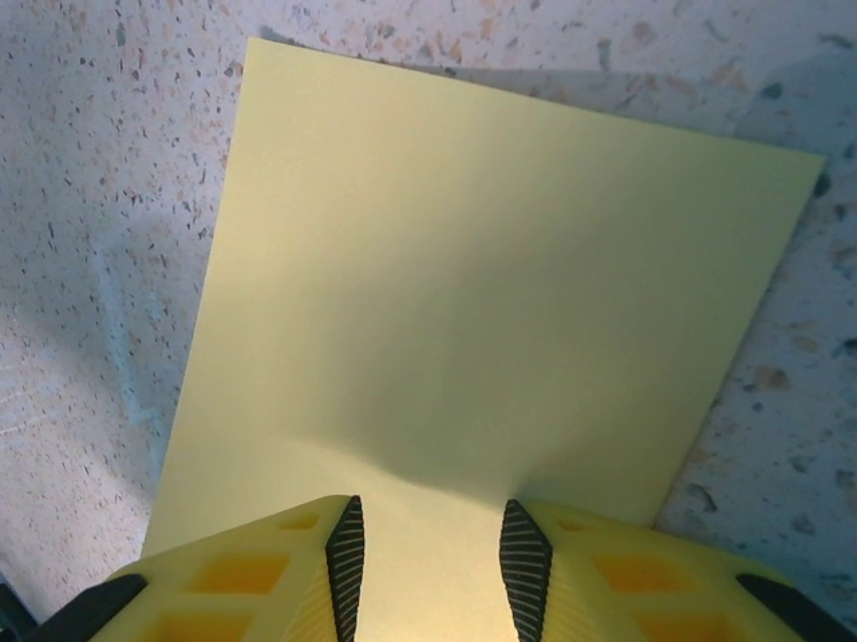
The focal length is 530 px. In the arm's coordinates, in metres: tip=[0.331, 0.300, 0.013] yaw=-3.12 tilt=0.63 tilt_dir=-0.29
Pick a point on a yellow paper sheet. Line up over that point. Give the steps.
Yellow paper sheet: at (480, 294)
Where the gripper would land: (455, 504)
Gap right in the picture ≈ 0.005 m
Gap up in the picture ≈ 0.041 m
Picture right, in the arm's axes = (cos(yaw), sin(yaw)) = (cos(-3.12), sin(-3.12)) = (-1.000, -0.022)
Picture up, in the arm's axes = (-sin(yaw), cos(yaw)) = (0.022, -1.000)
Move = gap right · picture right + gap up · picture up = 0.005 · (-1.000, -0.022) + 0.041 · (0.022, -1.000) = (-0.004, -0.041) m
New position = tip + move = (0.331, 0.300) + (-0.004, -0.041) = (0.327, 0.259) m
Distance to move = √((-0.004)² + (-0.041)²) = 0.041 m
Lined up before the move (within 0.02 m)? 0.041 ≥ 0.02, so no
